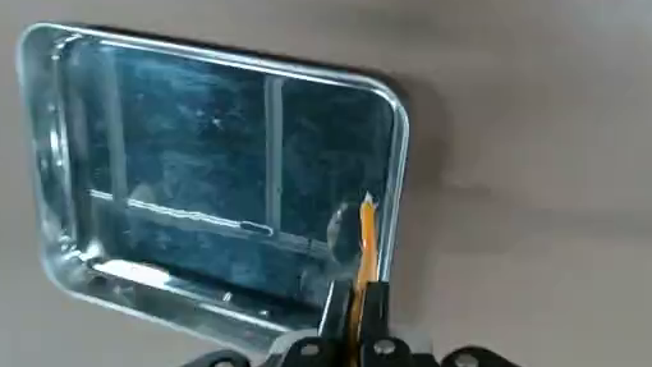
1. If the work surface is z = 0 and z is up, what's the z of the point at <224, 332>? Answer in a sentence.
It's 17 millimeters up.
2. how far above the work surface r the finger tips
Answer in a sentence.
The tips are 143 millimeters up.
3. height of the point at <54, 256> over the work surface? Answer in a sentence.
Its height is 18 millimeters.
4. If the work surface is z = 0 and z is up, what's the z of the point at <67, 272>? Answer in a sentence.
Its height is 17 millimeters.
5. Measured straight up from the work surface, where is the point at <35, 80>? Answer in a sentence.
Its height is 19 millimeters.
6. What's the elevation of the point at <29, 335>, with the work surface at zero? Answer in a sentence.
Its height is 0 millimeters.
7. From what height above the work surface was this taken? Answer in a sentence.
The camera is at 271 millimeters.
